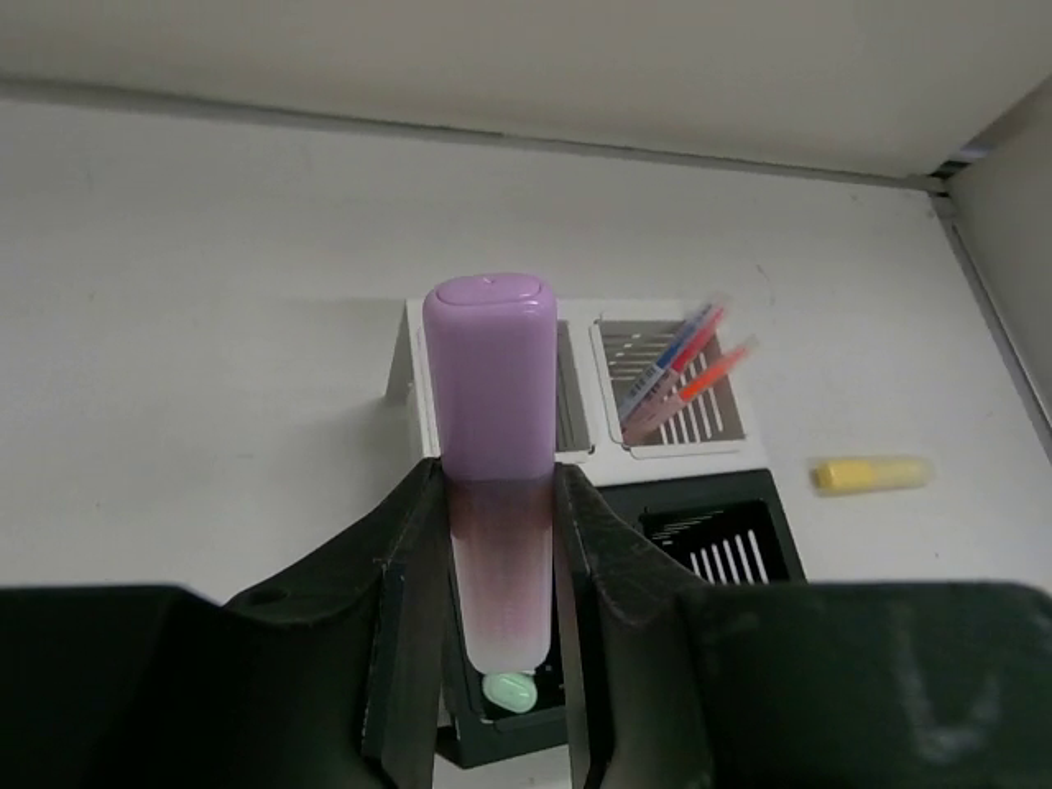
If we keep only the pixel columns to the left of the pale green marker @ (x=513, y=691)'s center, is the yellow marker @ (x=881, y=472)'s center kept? no
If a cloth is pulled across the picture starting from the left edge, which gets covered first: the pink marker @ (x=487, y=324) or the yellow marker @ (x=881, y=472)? the pink marker
